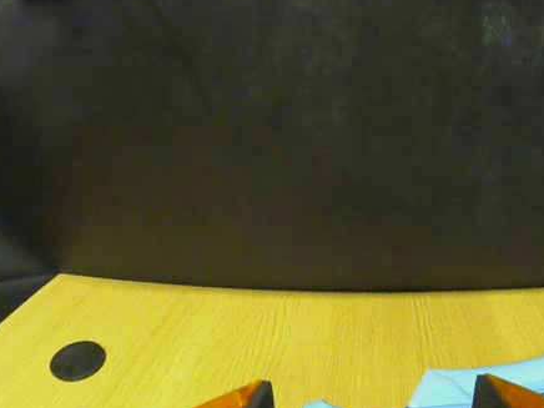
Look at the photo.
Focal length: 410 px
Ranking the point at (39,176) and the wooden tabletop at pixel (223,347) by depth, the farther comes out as the point at (39,176).
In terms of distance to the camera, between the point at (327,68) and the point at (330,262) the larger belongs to the point at (330,262).
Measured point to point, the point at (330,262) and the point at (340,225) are 0.039 m apart.
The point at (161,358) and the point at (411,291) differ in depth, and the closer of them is the point at (161,358).
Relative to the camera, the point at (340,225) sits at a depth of 0.296 m.
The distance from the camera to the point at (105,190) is 0.328 m.
